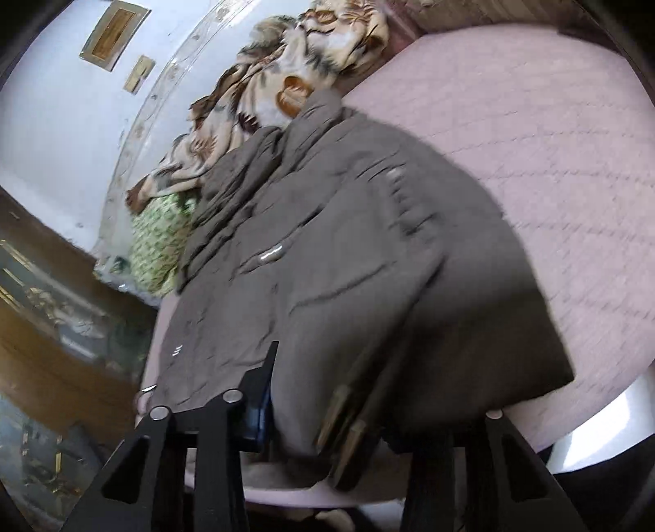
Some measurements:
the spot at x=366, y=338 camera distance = 72mm
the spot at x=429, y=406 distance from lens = 61mm
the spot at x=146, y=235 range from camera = 713mm
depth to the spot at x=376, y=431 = 63mm
